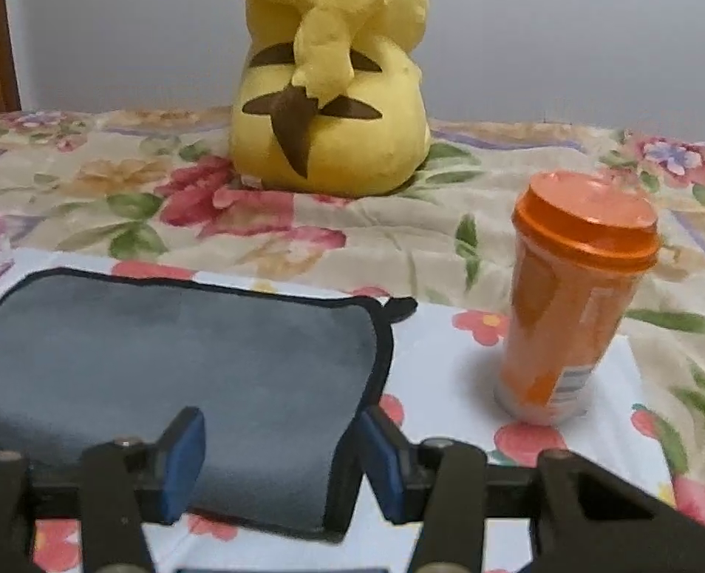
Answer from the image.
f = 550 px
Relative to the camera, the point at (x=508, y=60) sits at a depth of one hundred forty-six centimetres.
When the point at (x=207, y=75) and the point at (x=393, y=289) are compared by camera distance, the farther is the point at (x=207, y=75).
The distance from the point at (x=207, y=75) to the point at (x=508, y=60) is ninety-three centimetres.
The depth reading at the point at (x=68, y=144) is seventy-eight centimetres.
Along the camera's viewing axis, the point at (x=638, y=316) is forty-four centimetres out.
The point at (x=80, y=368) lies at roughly thirty-one centimetres from the camera.
